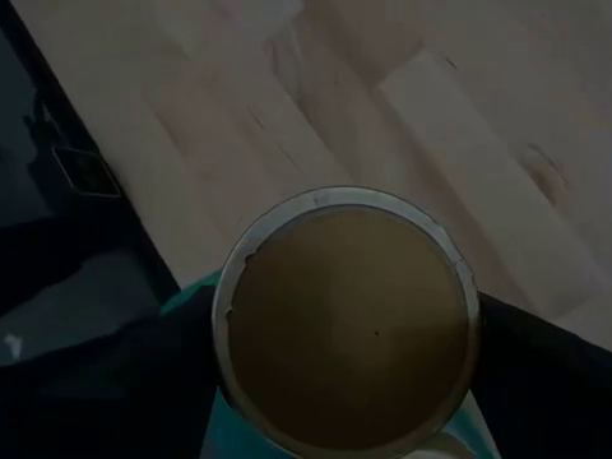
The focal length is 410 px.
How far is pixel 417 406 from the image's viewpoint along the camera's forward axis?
8.9 cm

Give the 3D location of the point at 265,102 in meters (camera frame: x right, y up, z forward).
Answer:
(-0.029, 0.092, 0.304)

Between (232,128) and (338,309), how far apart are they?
0.246 m

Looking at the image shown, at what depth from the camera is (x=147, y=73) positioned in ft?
1.078

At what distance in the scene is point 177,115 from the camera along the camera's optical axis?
320 mm

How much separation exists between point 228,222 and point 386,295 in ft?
0.752

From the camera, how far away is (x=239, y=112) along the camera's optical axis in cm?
30.8

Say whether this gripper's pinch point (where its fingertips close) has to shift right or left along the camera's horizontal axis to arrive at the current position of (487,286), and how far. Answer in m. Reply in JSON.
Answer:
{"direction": "right", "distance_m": 0.105}

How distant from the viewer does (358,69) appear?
288 mm

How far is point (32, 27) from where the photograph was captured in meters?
0.359

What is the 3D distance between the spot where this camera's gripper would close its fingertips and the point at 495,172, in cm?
19.9

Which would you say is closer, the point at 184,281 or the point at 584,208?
the point at 584,208

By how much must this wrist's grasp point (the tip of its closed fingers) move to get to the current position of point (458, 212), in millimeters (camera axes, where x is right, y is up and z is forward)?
(88, 30, 160)

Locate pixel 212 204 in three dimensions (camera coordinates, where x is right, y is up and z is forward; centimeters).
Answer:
(-7.0, 1.8, 31.0)

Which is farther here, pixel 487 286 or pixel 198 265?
pixel 198 265

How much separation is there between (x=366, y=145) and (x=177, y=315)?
22.4 cm

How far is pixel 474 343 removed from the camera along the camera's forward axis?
90 mm

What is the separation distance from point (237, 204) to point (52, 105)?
0.191 meters

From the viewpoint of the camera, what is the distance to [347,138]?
0.288 meters

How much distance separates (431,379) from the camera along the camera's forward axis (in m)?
0.089

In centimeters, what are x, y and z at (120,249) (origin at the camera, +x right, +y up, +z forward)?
(-14.5, -1.5, 32.4)

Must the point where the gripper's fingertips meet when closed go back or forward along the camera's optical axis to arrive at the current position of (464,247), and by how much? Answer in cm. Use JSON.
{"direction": "forward", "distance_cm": 15.8}

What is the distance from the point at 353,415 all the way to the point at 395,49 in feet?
0.850

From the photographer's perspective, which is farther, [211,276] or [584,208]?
[211,276]

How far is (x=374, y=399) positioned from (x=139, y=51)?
0.336 m

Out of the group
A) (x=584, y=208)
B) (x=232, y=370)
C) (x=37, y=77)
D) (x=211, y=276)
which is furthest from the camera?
(x=37, y=77)

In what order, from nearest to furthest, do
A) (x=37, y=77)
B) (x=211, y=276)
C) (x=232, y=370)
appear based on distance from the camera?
(x=232, y=370), (x=211, y=276), (x=37, y=77)
